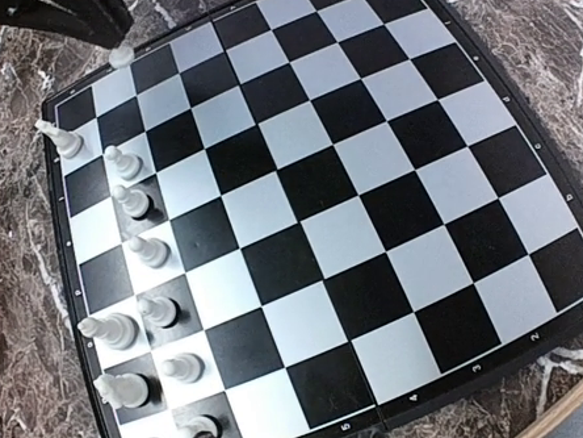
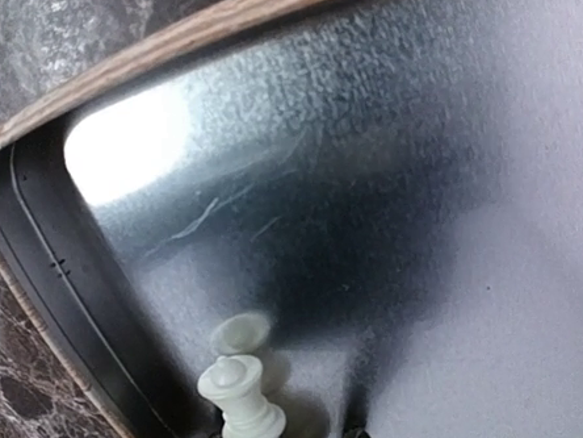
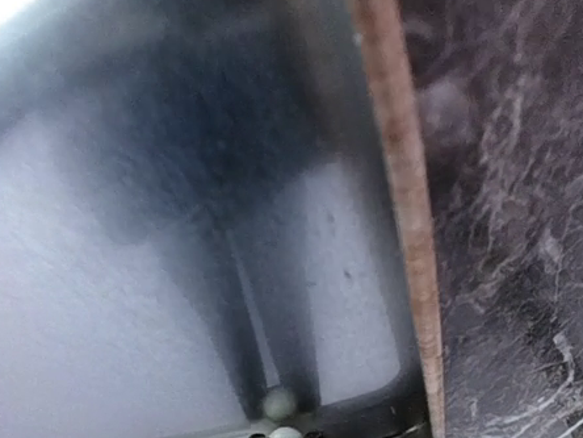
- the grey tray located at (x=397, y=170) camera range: 4.3 cm
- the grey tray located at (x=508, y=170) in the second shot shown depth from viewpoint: 6.6 cm
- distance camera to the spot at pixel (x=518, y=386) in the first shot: 19.1 cm
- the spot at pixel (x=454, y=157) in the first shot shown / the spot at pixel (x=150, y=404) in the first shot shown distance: 19.9 cm
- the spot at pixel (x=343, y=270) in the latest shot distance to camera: 6.2 cm
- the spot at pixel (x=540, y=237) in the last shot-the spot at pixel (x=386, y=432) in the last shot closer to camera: the spot at pixel (x=540, y=237) in the last shot
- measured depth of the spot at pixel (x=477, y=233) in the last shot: 6.0 cm
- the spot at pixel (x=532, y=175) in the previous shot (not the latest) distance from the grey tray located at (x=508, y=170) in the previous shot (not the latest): 0.5 cm
